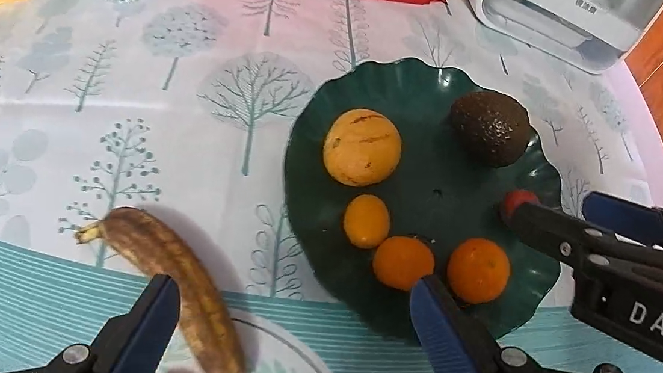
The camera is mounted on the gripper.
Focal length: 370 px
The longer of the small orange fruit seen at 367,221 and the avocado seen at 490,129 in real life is the avocado.
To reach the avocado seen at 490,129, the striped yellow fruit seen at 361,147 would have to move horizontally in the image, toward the right.
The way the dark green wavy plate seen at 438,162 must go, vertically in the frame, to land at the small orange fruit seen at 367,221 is down.
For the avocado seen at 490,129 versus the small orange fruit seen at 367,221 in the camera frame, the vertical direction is up.
